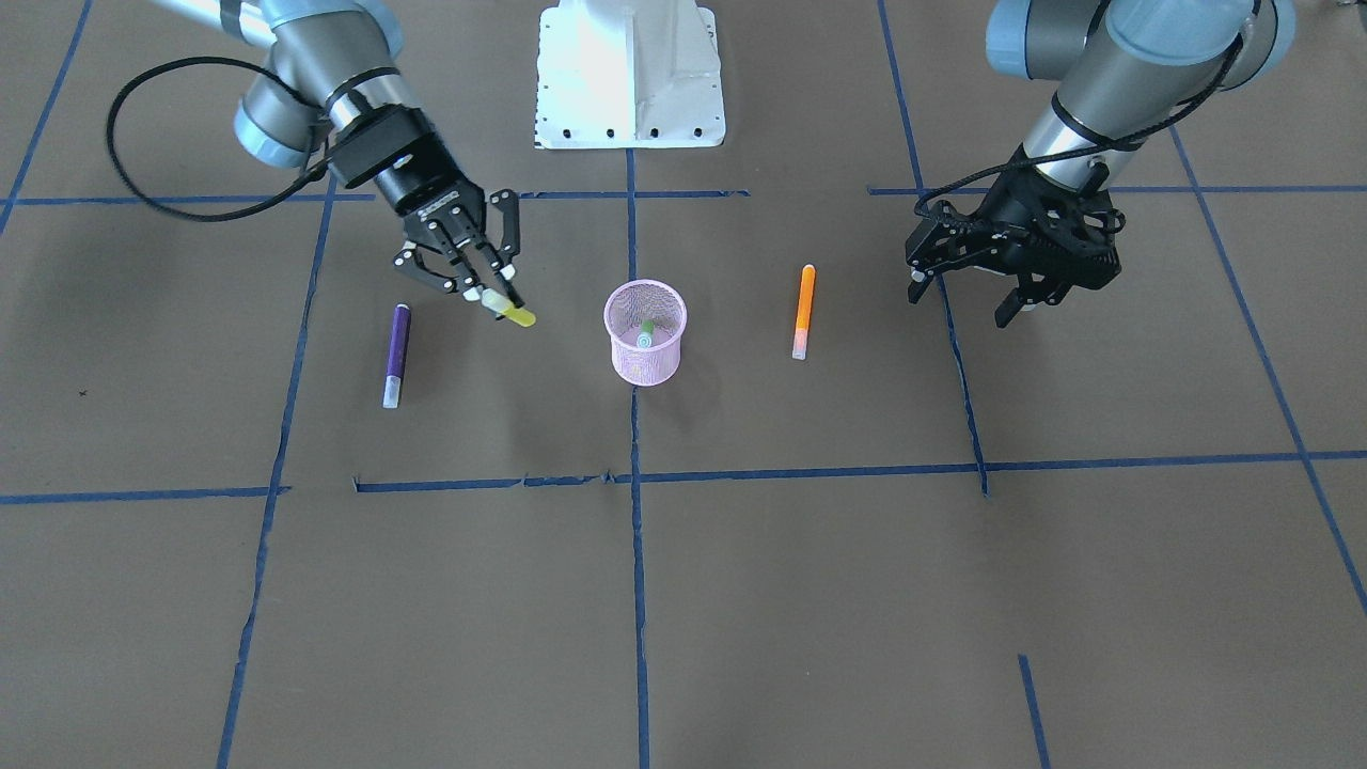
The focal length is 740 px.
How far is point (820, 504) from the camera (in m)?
0.830
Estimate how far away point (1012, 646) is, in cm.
77.7
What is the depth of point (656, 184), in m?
1.007
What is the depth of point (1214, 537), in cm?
83.7
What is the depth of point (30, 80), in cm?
102.1
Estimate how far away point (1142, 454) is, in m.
0.877
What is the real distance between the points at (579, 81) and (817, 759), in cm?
91.5
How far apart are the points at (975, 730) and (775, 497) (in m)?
0.304
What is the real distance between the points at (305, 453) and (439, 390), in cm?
15.9
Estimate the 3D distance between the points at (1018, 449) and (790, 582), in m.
0.322
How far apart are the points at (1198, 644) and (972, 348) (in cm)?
39.7
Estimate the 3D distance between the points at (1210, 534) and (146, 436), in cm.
120.8
